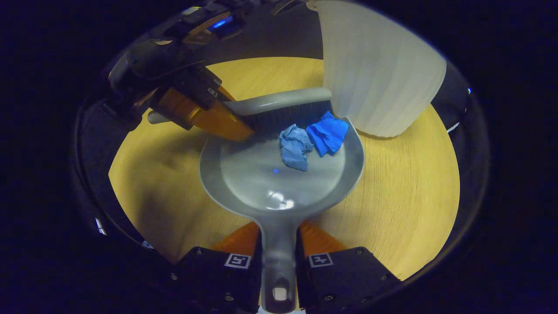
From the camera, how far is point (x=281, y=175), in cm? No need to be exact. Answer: Approximately 17cm.
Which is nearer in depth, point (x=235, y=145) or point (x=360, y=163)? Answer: Point (x=360, y=163).
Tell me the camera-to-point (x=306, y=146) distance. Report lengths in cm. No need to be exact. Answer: Approximately 17cm.
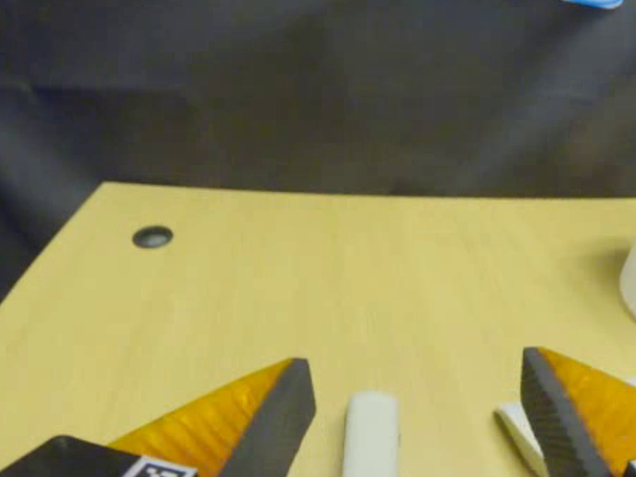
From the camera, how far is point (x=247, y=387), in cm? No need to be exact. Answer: Approximately 12cm.
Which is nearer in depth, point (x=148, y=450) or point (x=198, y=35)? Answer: Point (x=148, y=450).
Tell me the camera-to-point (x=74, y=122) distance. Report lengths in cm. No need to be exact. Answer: Approximately 55cm.
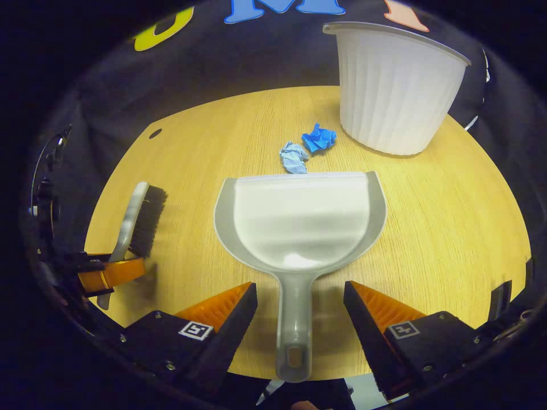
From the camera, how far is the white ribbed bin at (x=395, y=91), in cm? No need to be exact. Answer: Approximately 14cm.
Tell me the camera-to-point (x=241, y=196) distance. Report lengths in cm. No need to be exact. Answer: Approximately 25cm.
